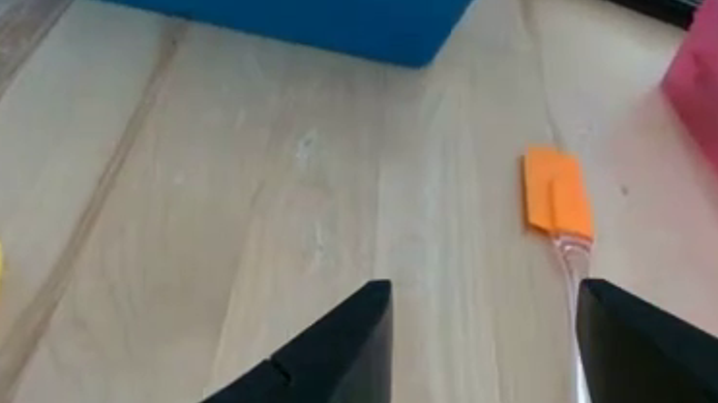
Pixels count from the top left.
- the orange spatula located at (556,196) side-to-side offset: right by 2 in
- the orange spatula located at (556,196) camera depth: 11 in
